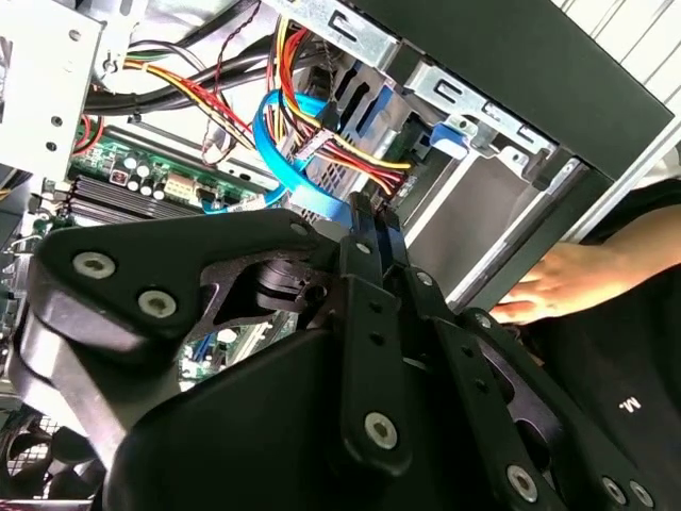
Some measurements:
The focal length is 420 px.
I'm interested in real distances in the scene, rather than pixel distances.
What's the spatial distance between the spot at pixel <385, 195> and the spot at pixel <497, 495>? Around 0.150 m, point to point.
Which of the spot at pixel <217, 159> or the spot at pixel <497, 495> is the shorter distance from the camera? Pretty sure it's the spot at pixel <497, 495>.
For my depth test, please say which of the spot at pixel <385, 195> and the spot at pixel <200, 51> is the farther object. The farther one is the spot at pixel <200, 51>.
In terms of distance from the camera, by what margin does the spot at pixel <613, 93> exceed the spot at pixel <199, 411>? By about 0.107 m.
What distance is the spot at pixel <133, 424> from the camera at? I'd say 0.063 m.
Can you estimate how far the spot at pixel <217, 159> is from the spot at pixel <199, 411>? I'd say 0.276 m.
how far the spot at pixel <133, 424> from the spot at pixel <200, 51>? It comes to 0.272 m.
